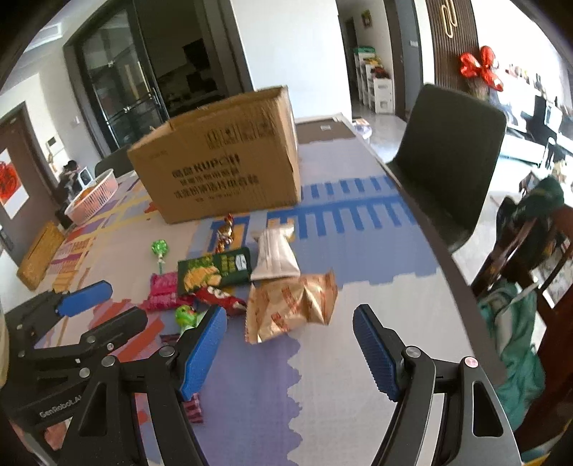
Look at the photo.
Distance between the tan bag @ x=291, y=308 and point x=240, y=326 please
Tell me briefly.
Best guess: 0.07 meters.
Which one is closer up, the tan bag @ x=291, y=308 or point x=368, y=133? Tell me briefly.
The closer one is the tan bag @ x=291, y=308.
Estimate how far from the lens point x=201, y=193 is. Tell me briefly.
It's about 0.29 meters away.
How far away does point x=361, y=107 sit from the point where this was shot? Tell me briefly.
3.26 meters, roughly.
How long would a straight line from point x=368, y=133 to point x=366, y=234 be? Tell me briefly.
About 1.89 meters apart.
